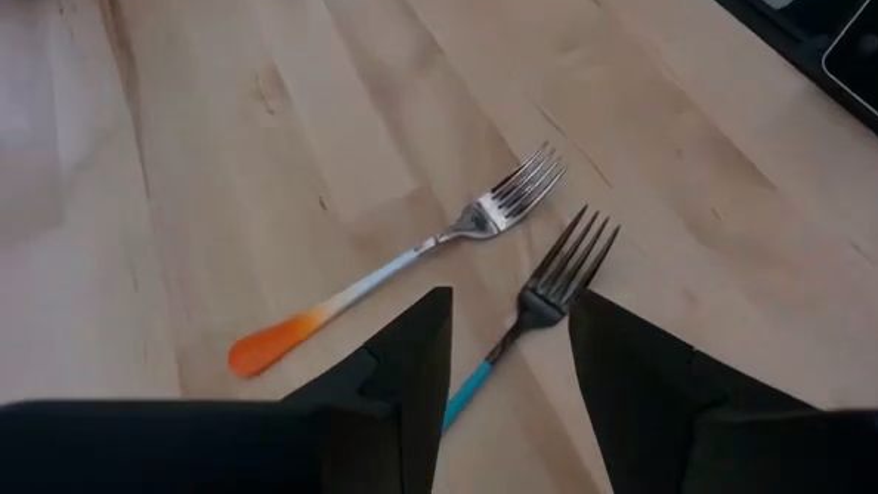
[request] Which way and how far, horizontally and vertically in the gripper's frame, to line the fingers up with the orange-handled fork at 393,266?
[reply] Left by 0.048 metres, down by 0.033 metres
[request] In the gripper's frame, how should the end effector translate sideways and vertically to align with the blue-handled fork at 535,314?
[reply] Right by 0.015 metres, down by 0.046 metres
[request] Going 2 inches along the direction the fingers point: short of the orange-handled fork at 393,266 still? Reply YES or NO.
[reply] YES
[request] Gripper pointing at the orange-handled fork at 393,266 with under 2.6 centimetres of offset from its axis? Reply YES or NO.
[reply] NO
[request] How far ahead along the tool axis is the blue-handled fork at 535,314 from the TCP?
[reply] About 0.081 metres
